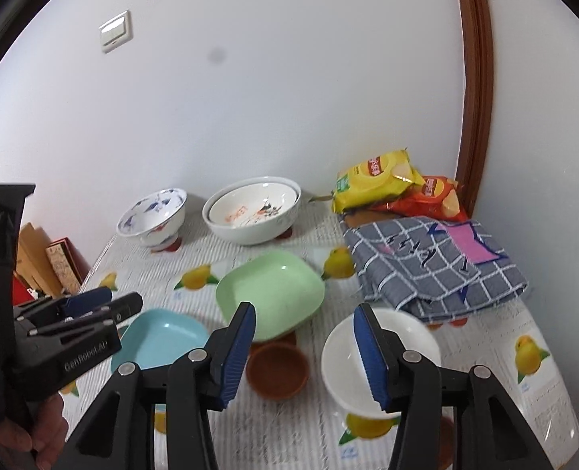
Which is closer to where the photo was taken from, the surface at (208, 170) or the surface at (323, 276)? Use a full sentence. Of the surface at (323, 276) and the surface at (208, 170), the one nearer the lens is the surface at (323, 276).
Need to know if the surface at (210, 363) is further from the camera than the surface at (410, 85). Nope
Estimate the distance that separates the surface at (208, 148) and the surface at (166, 61). Use a full sentence. The Euclidean distance from the surface at (208, 148) to the surface at (166, 61) measures 24.0 centimetres.
Find the distance between the surface at (166, 61) and the camera. Use a full sentence. The surface at (166, 61) has a depth from the camera of 39.4 centimetres.
I want to know how far the surface at (426, 55) is from the camera. Use a full sentence. The range from the camera to the surface at (426, 55) is 38.3 centimetres.
How far is the surface at (208, 148) from where the picture was taken? Use a full sentence. In camera coordinates, the surface at (208, 148) has a depth of 52.2 centimetres.
